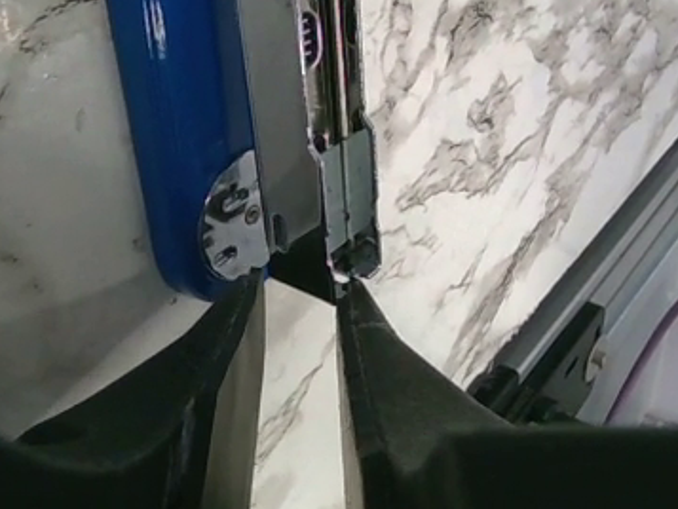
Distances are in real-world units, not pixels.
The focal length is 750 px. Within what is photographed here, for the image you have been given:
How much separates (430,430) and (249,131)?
0.259 feet

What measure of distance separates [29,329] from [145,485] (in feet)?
0.286

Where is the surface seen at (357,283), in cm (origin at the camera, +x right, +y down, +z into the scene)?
(0.3, 0.5, 13.9)

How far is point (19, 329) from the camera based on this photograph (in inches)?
5.04

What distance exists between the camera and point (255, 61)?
0.413 ft

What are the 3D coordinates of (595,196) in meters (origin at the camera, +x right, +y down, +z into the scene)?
(0.129, -0.029, 0.373)

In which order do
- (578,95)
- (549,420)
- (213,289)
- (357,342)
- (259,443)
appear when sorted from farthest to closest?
(549,420) > (578,95) > (259,443) > (213,289) > (357,342)

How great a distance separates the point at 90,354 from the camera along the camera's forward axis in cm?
14.3

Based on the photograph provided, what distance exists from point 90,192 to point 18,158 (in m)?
0.016

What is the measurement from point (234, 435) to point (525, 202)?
0.223 metres

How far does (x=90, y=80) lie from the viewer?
4.79 inches

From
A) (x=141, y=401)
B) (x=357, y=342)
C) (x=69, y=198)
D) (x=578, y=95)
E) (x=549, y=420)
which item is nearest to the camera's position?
(x=141, y=401)

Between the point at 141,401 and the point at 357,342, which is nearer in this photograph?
the point at 141,401

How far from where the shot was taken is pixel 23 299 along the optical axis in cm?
12.7

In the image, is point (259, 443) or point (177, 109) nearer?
point (177, 109)

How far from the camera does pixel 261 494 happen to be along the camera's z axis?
21.0 centimetres

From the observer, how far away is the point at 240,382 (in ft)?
0.350

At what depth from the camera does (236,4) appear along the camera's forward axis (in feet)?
0.404

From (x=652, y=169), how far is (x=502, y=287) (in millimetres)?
226

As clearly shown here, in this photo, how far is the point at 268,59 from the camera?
0.407 feet

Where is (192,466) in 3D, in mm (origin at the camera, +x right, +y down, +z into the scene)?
(-14, 19, 70)

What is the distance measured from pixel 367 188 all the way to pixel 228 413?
6.1 cm

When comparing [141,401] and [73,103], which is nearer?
[141,401]
